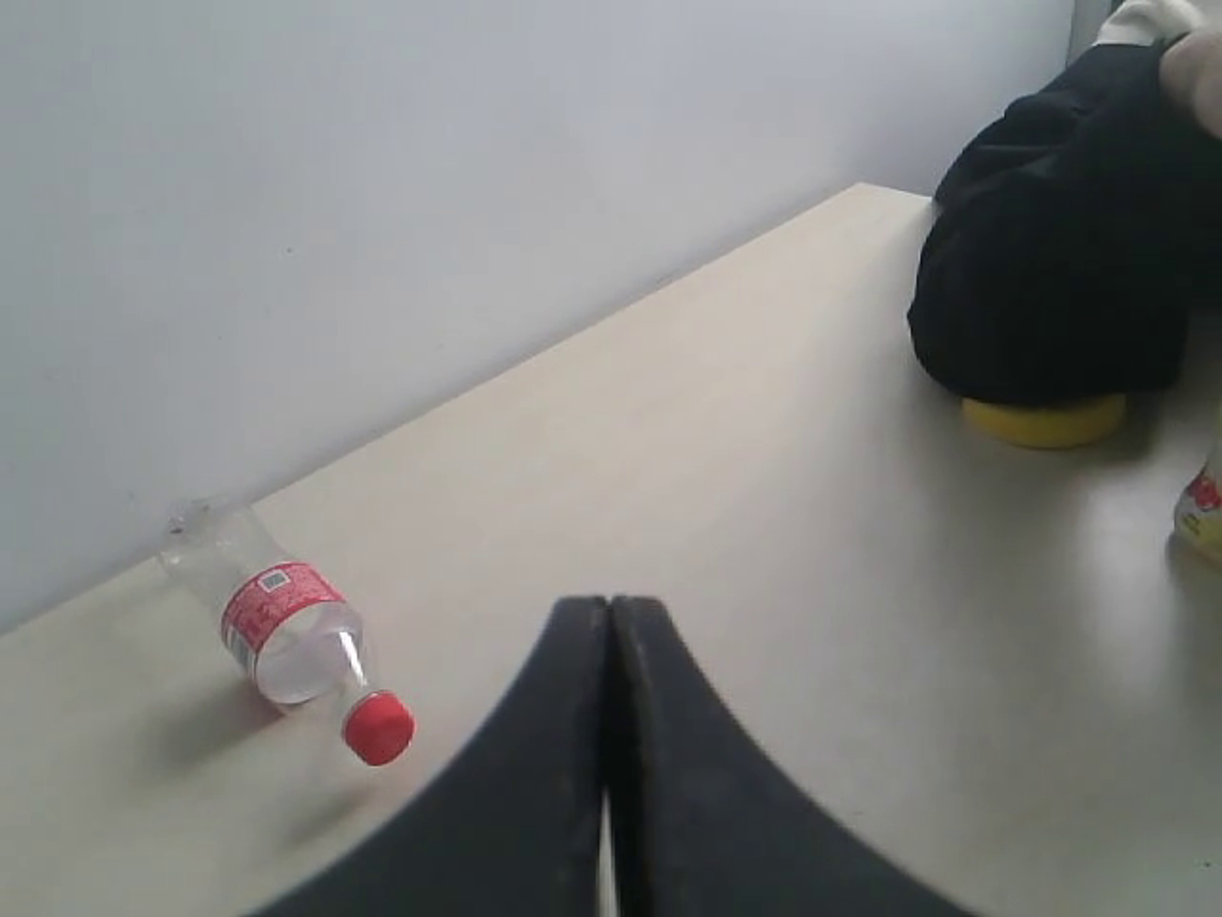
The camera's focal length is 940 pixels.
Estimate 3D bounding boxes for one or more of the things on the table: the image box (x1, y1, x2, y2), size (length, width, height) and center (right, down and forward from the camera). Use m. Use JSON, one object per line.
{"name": "clear plastic bottle", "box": [158, 501, 414, 766], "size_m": [0.276, 0.058, 0.062], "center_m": [-0.200, 0.087, 0.553]}

